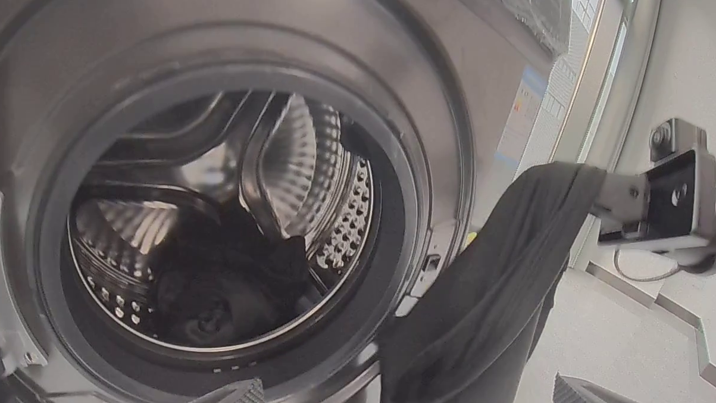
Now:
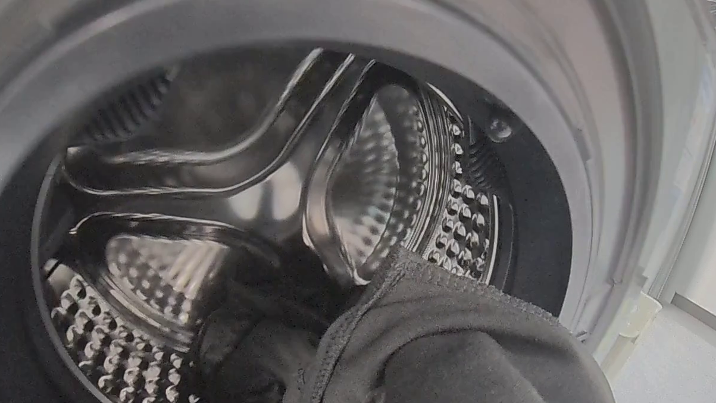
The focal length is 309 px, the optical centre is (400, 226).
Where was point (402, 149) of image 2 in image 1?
[319, 127]
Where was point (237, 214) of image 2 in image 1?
[187, 180]
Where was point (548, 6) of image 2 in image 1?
[364, 57]
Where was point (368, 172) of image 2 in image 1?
[292, 147]
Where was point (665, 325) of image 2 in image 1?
[578, 290]
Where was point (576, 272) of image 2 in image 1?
[409, 205]
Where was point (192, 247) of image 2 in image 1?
[150, 209]
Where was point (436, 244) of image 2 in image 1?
[348, 206]
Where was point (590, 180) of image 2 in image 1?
[407, 147]
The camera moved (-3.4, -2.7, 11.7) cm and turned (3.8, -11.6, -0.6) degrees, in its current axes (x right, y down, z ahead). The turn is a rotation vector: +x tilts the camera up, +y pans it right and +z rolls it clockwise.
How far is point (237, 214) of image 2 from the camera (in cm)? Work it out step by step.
In image 1: (187, 180)
Lens distortion: too large to triangulate
Depth by eye ≈ 33.6 cm
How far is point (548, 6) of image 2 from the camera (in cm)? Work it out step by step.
In image 1: (364, 57)
Lens distortion: too large to triangulate
Depth by eye ≈ 8.6 cm
